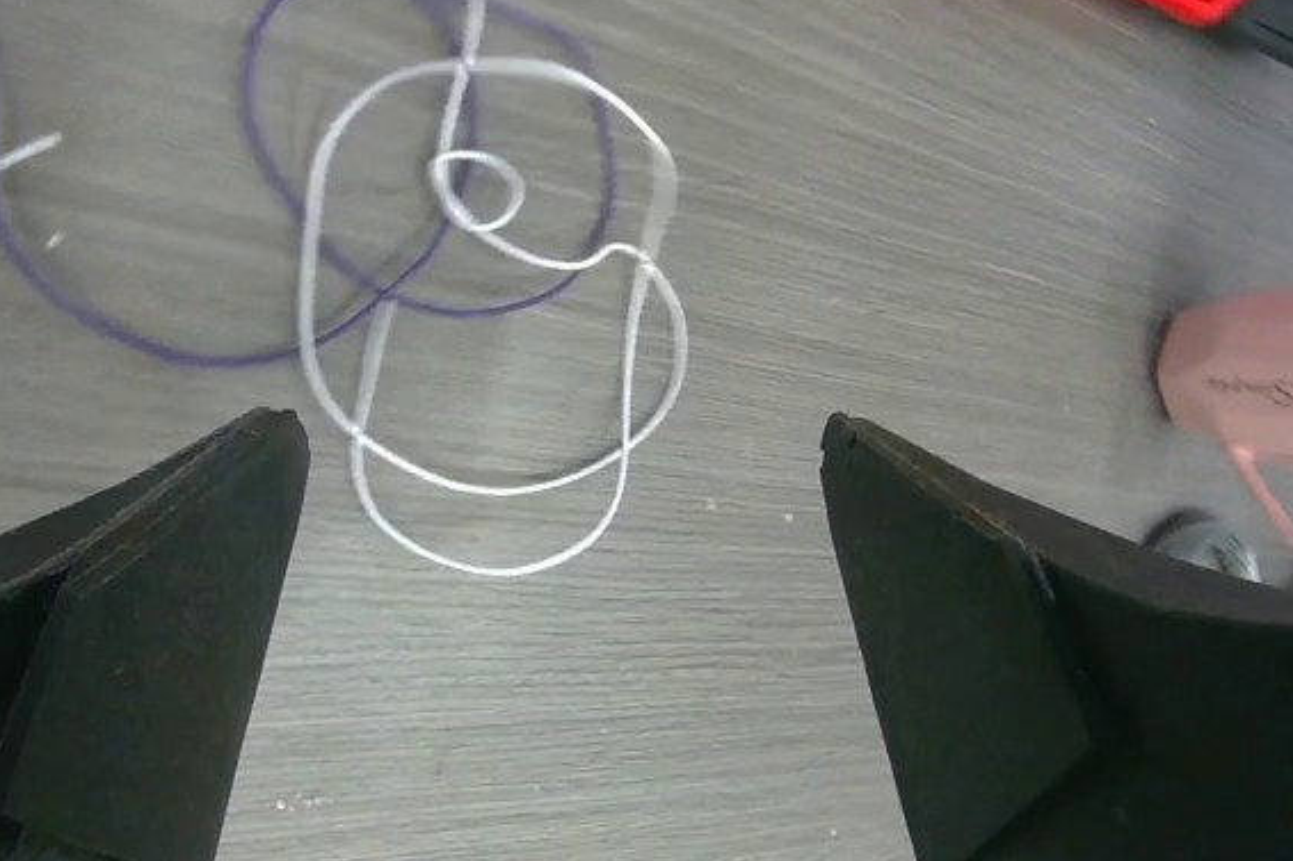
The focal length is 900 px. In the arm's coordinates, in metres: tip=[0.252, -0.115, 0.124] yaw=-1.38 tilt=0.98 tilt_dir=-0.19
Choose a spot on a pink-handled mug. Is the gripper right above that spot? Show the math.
Pink-handled mug: pixel (1232, 357)
Spot straight below the gripper: (376, 392)
Offset right in the image ≈ 0.358 m
Offset up in the image ≈ 0.004 m
Image right, in the arm's axes = (cos(yaw), sin(yaw)) = (cos(-1.38), sin(-1.38)) = (0.190, -0.982)
Image up, in the arm's axes = (-sin(yaw), cos(yaw)) = (0.982, 0.190)
Move = offset right × image right + offset up × image up = 0.358 × (0.190, -0.982) + 0.004 × (0.982, 0.190) = (0.072, -0.351) m
Target = tip + move = (0.252, -0.115) + (0.072, -0.351) = (0.324, -0.466) m
Length of the move = √(0.072² + (-0.351)²) = 0.358 m
Lined up (within 0.02 m)? 0.358 ≥ 0.02, so no
